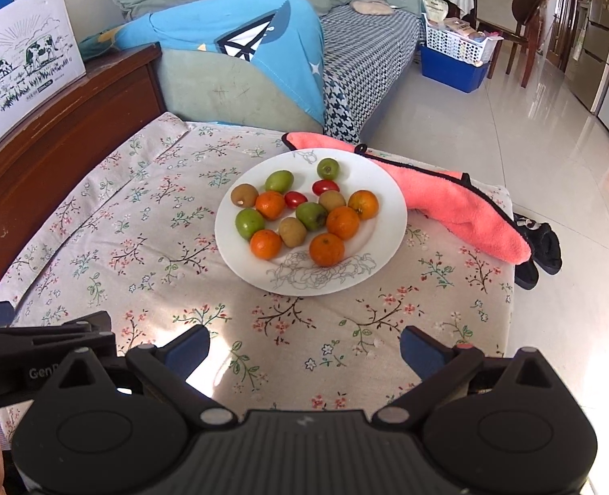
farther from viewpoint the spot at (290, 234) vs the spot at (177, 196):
spot at (177, 196)
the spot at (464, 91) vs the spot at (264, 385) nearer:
spot at (264, 385)
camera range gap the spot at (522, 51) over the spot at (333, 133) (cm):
119.6
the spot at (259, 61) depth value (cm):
38.7
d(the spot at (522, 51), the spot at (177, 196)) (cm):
311.6
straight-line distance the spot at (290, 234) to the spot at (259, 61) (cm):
29.1
